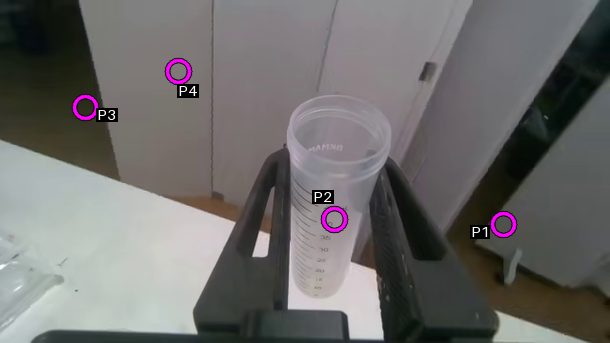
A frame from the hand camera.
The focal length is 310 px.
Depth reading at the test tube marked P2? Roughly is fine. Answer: About 116 millimeters.
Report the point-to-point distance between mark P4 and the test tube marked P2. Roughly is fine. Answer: About 1179 millimeters.
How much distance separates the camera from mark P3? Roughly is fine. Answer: About 1931 millimeters.
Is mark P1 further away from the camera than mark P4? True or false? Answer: True.
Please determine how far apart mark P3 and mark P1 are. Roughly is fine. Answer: About 2406 millimeters.
